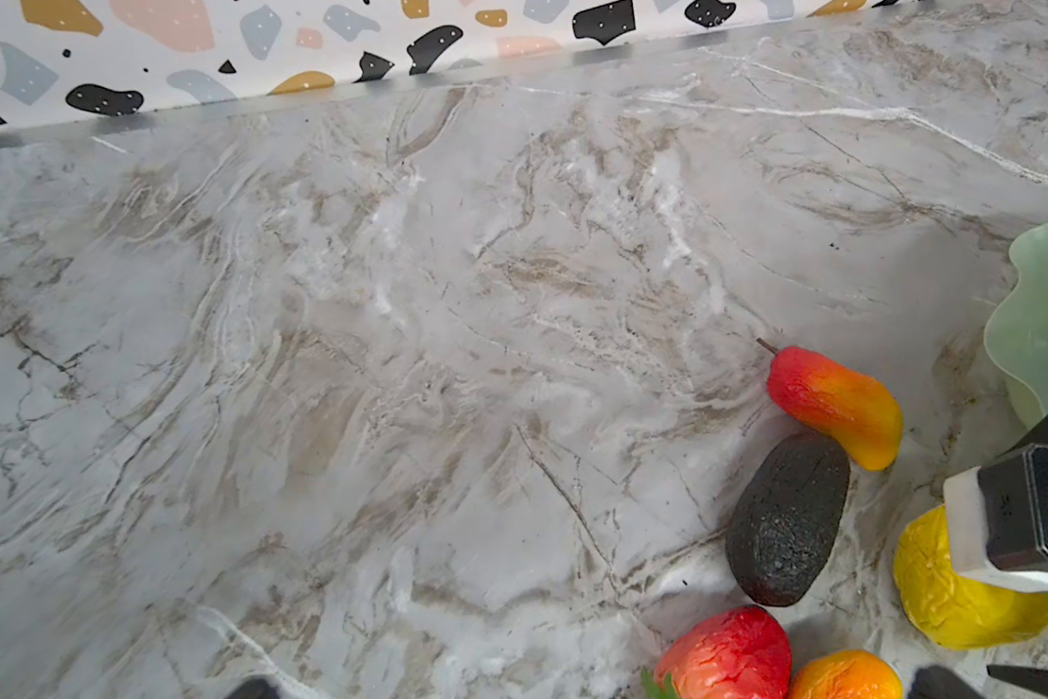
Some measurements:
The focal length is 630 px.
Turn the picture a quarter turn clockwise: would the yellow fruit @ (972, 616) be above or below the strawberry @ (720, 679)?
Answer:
below
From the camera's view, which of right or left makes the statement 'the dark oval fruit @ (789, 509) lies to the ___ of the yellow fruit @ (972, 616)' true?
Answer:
left
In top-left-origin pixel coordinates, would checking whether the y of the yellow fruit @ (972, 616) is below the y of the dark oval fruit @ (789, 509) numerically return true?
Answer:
no
